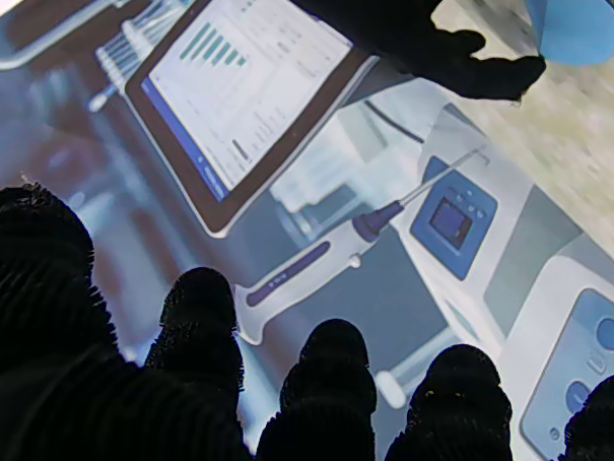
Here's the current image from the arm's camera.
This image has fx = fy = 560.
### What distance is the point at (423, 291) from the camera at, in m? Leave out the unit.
0.631

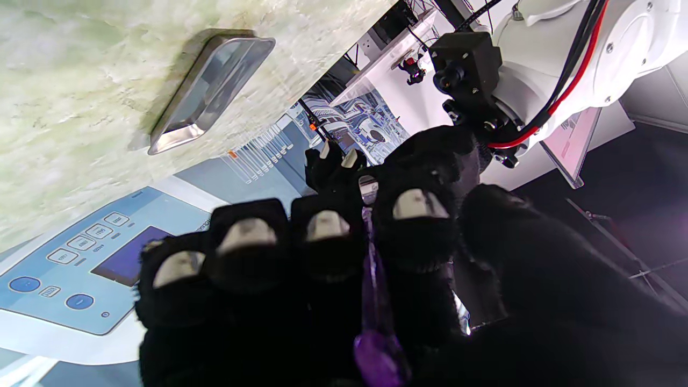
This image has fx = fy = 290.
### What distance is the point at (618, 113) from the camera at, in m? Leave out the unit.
3.135

